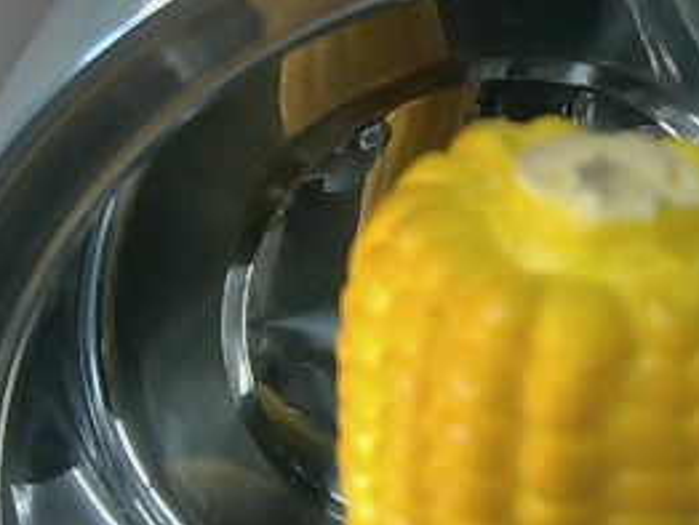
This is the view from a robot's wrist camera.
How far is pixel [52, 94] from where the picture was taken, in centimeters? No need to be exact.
Pixel [52, 94] is at a depth of 18 centimeters.
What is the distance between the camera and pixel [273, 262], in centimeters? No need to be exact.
The range from the camera to pixel [273, 262] is 28 centimeters.
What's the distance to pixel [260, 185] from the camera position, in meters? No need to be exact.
Pixel [260, 185] lies at roughly 0.27 meters from the camera.
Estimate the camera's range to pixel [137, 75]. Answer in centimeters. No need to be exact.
Relative to the camera, pixel [137, 75] sits at a depth of 18 centimeters.
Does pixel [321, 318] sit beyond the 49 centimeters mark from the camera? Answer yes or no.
No
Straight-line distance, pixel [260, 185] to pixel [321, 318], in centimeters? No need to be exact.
The distance of pixel [260, 185] from pixel [321, 318] is about 4 centimeters.
